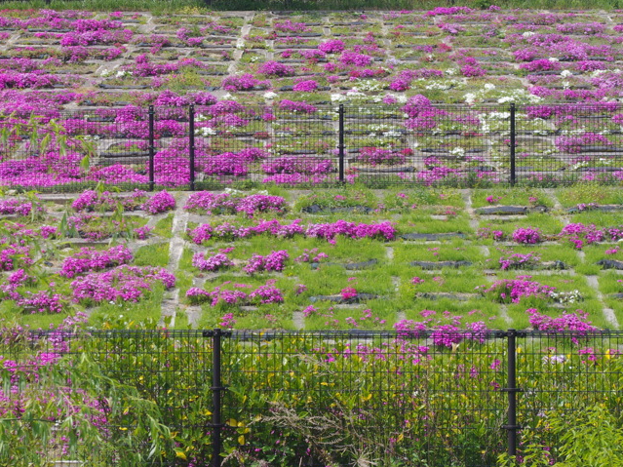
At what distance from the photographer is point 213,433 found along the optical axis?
11721 mm

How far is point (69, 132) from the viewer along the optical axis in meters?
22.9

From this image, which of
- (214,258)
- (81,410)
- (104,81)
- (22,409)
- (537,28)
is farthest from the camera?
(537,28)

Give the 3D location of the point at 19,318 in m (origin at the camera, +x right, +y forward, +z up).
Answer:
(-3.94, 15.04, -1.15)

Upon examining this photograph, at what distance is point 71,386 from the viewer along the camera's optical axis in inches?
384

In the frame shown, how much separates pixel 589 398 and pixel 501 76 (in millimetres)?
18581

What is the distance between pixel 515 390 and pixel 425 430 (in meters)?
1.04

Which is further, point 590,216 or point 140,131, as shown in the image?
point 140,131

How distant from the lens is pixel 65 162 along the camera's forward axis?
22.1 metres

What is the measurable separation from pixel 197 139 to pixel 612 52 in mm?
13739

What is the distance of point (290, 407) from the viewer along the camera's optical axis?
11930 millimetres

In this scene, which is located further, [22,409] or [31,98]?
[31,98]

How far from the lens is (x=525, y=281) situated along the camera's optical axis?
1700cm

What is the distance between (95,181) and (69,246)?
2778 mm

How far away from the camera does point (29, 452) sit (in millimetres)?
8097

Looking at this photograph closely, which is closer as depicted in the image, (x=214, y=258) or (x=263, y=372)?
(x=263, y=372)

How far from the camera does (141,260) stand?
59.2 feet

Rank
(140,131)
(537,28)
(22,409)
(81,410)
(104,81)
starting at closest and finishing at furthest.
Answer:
(81,410) < (22,409) < (140,131) < (104,81) < (537,28)

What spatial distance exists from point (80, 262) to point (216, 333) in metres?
6.75

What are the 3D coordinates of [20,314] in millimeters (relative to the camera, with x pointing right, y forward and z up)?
(-4089, 15725, -1144)

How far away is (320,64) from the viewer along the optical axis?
30463 mm

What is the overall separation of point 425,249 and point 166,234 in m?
4.37

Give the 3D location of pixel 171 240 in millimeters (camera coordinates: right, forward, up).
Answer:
(-2363, 18931, -117)
